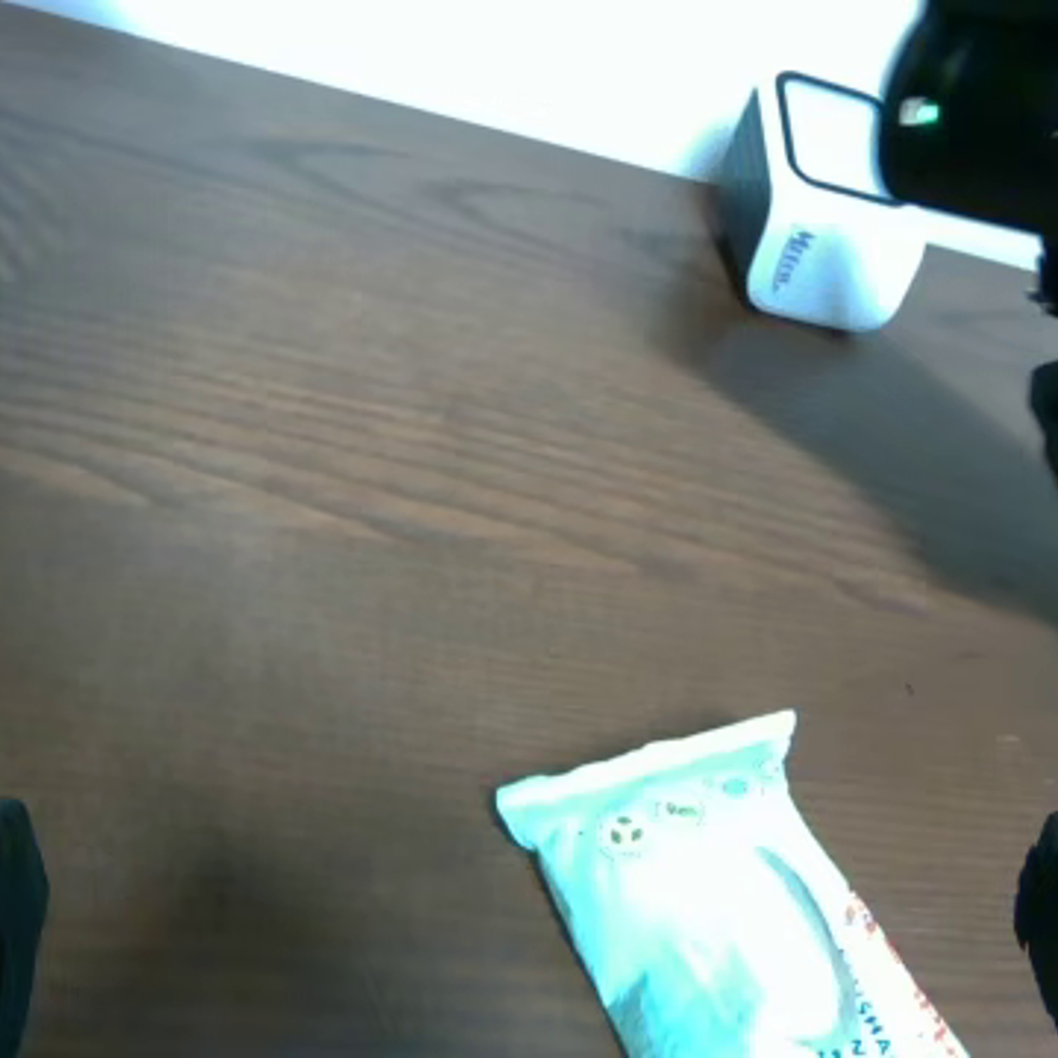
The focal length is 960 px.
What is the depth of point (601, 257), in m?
0.482
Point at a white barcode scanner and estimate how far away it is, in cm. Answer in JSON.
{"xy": [827, 245], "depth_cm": 46.5}
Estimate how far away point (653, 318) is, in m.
0.455
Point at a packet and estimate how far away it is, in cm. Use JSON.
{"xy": [742, 965], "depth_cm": 20.5}
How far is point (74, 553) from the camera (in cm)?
26.6
